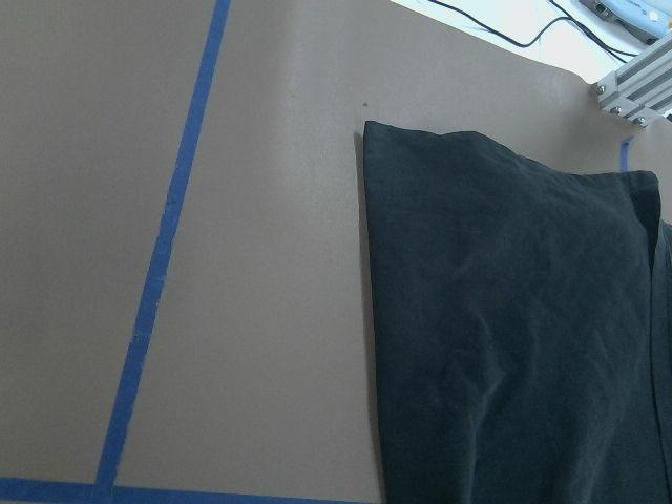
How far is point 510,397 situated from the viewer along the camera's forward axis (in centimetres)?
34.9

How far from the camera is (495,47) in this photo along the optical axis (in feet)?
1.52

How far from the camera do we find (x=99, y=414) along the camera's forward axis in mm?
254

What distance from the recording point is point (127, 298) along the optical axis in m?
0.28

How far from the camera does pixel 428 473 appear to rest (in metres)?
0.31

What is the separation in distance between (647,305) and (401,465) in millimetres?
279

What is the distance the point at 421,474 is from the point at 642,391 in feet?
0.72

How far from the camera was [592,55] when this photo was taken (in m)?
0.70

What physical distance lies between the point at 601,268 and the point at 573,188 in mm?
75

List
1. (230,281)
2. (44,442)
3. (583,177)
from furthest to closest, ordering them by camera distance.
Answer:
(583,177)
(230,281)
(44,442)

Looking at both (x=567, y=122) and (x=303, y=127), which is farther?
(x=567, y=122)

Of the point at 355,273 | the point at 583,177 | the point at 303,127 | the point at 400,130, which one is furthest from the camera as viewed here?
the point at 583,177

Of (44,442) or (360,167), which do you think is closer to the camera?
(44,442)

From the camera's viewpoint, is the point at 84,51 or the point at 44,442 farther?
the point at 84,51

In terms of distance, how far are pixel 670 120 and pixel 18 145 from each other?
67.0 centimetres

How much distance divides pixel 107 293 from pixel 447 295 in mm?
222

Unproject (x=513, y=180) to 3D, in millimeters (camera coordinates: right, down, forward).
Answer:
(148, -63, 408)

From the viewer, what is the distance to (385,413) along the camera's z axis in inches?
12.08

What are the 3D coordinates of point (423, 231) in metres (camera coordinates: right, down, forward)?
(0.064, -0.017, 0.358)

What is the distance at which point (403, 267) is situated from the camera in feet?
1.11

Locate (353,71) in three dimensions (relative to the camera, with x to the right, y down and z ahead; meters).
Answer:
(0.013, -0.146, 0.389)

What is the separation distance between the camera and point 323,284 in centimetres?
32.2

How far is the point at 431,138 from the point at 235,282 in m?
0.20
